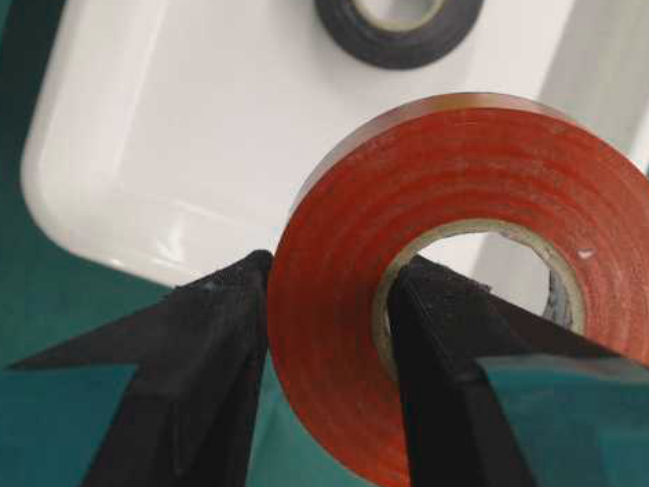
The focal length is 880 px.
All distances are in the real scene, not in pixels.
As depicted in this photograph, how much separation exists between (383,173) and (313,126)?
0.23m

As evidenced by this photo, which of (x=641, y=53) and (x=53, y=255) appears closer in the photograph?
(x=641, y=53)

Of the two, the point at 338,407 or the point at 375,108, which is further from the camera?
the point at 375,108

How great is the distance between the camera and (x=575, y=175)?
142mm

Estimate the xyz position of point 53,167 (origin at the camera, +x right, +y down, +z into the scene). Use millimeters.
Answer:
(-105, -29, 340)

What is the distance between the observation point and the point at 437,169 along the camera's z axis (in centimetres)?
14.2

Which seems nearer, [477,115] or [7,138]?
[477,115]

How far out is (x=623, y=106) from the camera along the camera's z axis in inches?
13.44

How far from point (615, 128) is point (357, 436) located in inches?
9.06

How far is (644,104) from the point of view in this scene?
0.33 m

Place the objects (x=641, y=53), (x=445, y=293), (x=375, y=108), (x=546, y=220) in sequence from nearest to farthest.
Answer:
(x=445, y=293)
(x=546, y=220)
(x=641, y=53)
(x=375, y=108)

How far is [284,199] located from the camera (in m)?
0.38

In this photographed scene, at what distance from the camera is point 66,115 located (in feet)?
1.11

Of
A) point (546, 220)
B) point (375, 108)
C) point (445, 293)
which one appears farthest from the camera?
point (375, 108)

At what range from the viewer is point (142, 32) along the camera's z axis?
0.36m

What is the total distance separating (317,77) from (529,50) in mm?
89

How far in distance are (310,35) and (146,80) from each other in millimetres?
72

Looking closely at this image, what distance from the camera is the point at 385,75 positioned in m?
0.37

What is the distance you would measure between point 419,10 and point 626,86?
0.09 metres

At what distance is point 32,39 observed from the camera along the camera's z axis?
1.212 ft

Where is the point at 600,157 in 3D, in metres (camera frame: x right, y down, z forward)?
(0.044, -0.014, 0.140)

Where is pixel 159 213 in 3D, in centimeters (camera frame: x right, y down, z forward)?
(-7.0, -1.3, 37.3)

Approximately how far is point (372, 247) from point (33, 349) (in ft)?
0.93
